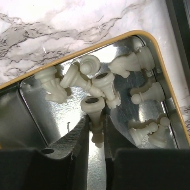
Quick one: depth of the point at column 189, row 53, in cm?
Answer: That's 11.6 centimeters.
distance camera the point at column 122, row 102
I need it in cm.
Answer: 14.7 centimeters, roughly.
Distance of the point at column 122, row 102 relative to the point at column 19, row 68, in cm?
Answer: Around 9.4 centimeters, point to point.
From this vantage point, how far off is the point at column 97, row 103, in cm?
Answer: I'd estimate 13.7 centimeters.
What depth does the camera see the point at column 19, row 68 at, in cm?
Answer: About 15.2 centimeters from the camera.
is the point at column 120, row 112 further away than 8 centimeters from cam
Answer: Yep
